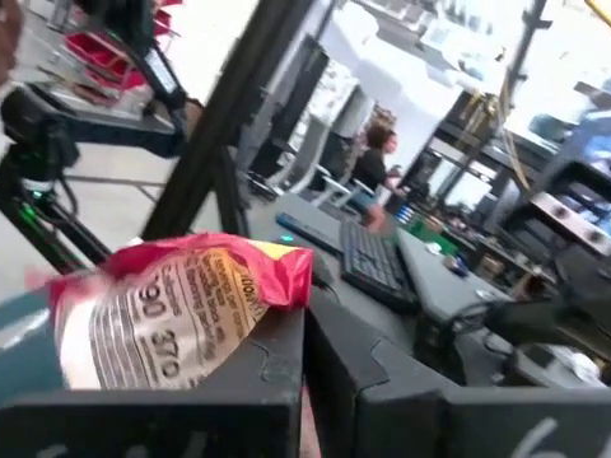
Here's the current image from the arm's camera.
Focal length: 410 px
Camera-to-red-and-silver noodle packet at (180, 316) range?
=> 11 centimeters
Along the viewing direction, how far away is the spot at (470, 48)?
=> 473 centimeters
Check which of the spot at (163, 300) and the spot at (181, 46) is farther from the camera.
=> The spot at (181, 46)
